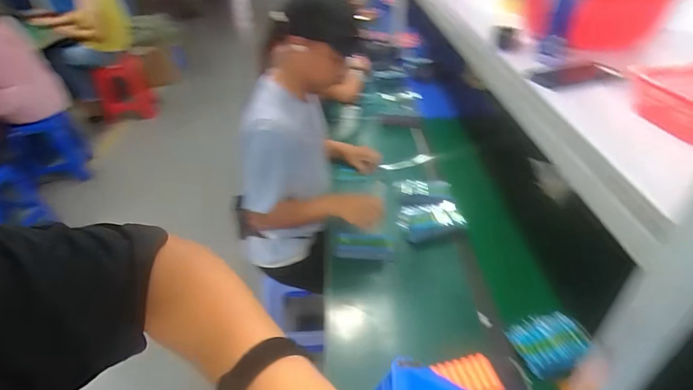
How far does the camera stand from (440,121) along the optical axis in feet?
5.568

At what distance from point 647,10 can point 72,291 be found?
1.298 m

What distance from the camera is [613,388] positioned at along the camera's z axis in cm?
49.7

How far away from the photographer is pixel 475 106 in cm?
211.3

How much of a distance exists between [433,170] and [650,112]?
2.581 feet

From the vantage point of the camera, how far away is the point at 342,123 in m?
1.691

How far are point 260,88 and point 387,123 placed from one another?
0.746 meters

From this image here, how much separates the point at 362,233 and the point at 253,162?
0.361 meters

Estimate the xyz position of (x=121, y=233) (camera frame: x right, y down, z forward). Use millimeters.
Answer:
(-206, 35, 367)

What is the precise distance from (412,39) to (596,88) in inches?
71.08

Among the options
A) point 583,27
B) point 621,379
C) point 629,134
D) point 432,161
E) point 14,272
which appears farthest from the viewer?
point 432,161

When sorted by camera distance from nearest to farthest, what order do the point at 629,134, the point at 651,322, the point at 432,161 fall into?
the point at 651,322, the point at 629,134, the point at 432,161

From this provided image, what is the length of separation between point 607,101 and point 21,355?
0.801 meters

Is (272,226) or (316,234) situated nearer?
(272,226)

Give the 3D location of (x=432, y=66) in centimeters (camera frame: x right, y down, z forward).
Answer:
(46.0, -69.3, 215.0)

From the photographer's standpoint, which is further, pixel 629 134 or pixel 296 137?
pixel 296 137

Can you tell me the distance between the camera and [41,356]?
0.931ft

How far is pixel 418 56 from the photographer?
2.235 m

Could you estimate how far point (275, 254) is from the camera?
4.214ft

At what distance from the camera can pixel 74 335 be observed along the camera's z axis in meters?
0.299

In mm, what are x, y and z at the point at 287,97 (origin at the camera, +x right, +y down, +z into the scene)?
(-158, -259, 1064)

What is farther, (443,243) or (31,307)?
(443,243)

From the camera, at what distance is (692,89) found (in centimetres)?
62.4
